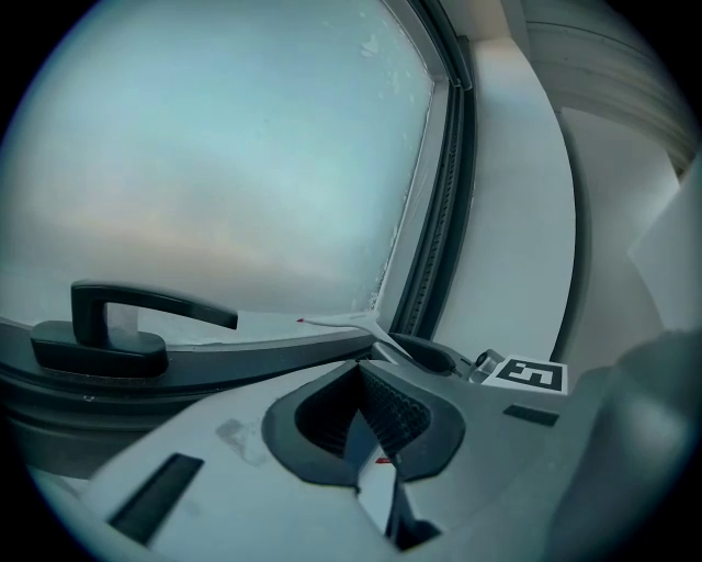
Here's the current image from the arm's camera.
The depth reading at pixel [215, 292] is 0.126 m.
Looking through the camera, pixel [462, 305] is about 0.309 m away.
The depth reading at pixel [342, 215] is 0.214 m.
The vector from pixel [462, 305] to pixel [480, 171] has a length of 0.327 m.
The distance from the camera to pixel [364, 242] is 0.264 m.
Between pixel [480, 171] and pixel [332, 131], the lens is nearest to pixel [332, 131].
